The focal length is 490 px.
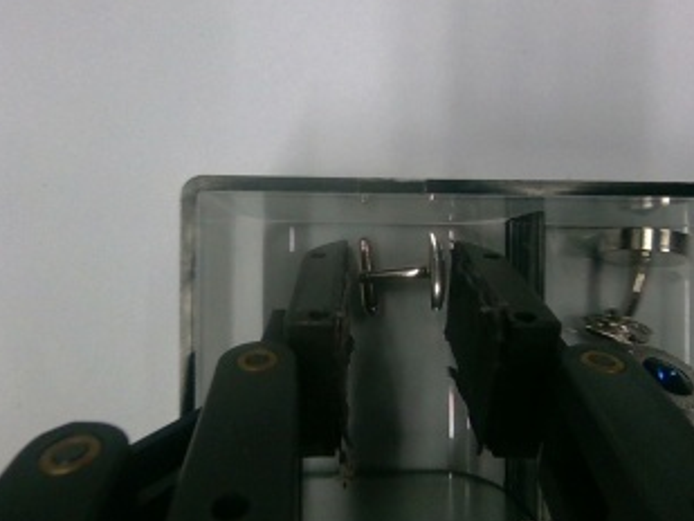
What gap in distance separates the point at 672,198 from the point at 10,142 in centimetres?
13.6

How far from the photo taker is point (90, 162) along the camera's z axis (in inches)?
4.51

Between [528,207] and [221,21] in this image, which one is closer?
[528,207]

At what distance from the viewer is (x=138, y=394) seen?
4.50 inches

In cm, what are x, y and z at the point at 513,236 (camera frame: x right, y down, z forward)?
(3.2, -0.5, 9.4)

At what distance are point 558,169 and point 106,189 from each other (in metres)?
0.108

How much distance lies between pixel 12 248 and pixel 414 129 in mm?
98

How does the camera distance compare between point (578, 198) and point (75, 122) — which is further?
point (75, 122)

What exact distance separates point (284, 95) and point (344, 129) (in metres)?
0.016

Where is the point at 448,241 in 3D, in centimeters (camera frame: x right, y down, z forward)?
(2.4, -0.4, 11.5)

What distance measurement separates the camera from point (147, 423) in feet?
0.375

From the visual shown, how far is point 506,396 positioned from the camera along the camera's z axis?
7.2 centimetres

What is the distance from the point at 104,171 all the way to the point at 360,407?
0.082m

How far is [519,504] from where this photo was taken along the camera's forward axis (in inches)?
3.69

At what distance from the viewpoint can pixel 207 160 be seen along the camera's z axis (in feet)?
0.379

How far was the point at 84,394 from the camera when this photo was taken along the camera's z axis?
0.373 feet

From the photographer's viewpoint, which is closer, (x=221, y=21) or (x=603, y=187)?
(x=603, y=187)

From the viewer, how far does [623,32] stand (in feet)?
0.392

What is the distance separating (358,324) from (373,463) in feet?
0.109

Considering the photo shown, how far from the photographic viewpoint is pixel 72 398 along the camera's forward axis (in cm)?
11.4

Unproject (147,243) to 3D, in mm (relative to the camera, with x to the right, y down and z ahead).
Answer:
(-47, -4, 115)
